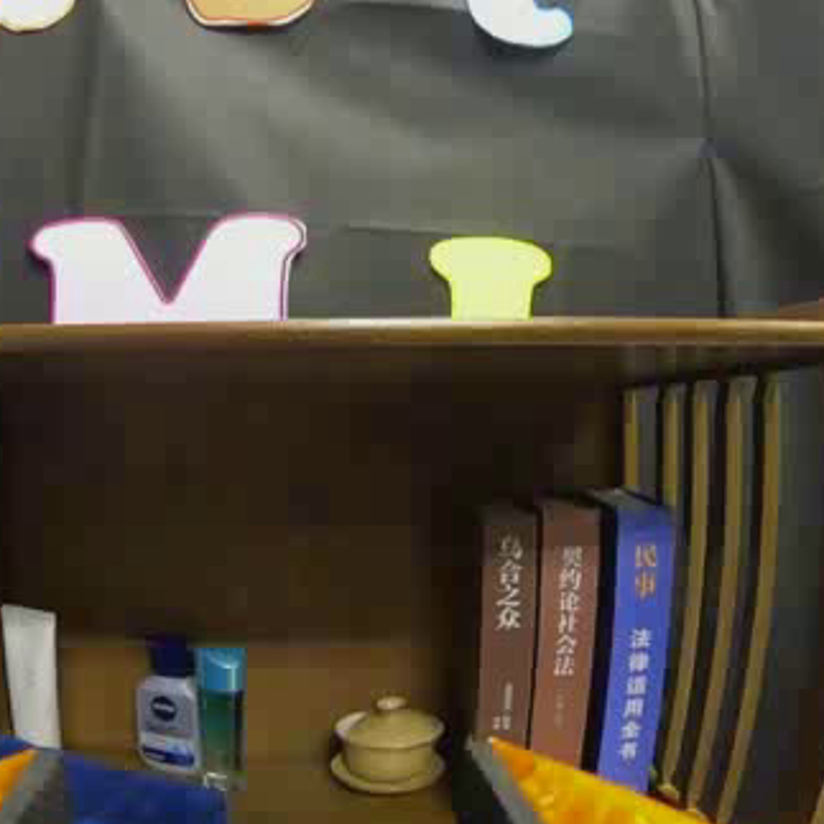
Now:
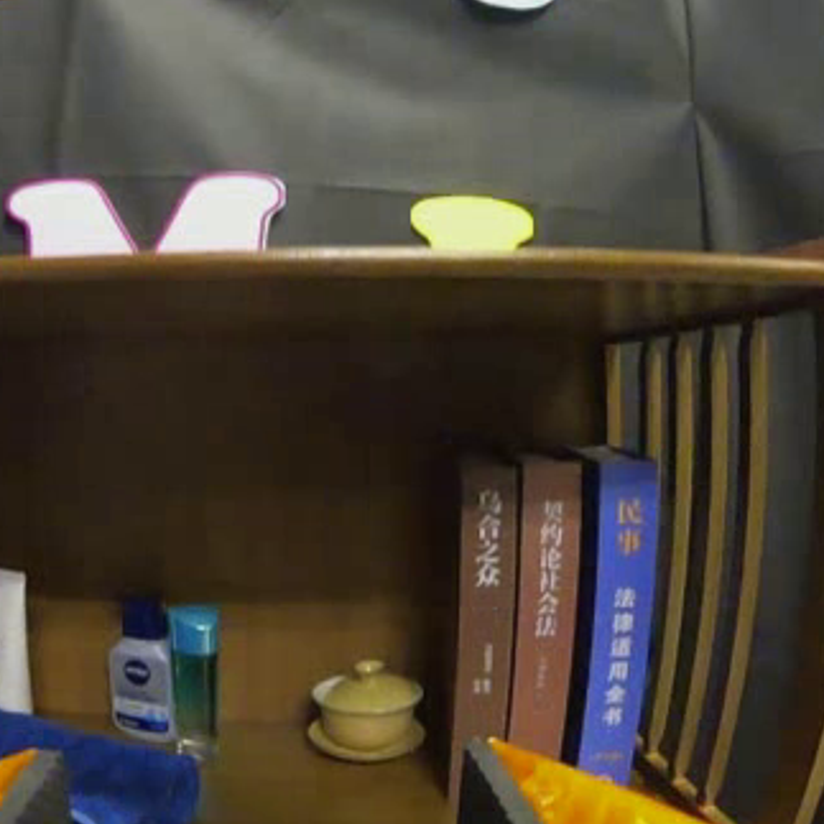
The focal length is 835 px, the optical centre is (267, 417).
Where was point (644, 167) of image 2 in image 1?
[659, 204]
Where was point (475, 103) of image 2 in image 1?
[493, 141]
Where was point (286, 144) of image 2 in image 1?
[307, 183]
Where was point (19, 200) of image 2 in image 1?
[42, 238]
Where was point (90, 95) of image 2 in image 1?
[112, 132]
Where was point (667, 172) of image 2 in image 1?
[682, 209]
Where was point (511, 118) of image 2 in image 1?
[528, 156]
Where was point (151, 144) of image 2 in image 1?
[173, 182]
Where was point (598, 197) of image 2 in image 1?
[614, 235]
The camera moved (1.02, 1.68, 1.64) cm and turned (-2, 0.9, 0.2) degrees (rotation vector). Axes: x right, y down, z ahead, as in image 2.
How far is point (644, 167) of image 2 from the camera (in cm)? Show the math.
Same point in image 1: (659, 204)
Lens distortion: too large to triangulate
Depth ≈ 109.2 cm
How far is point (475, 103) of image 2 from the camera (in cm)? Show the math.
Same point in image 1: (493, 141)
Lens distortion: too large to triangulate
Depth ≈ 109.4 cm
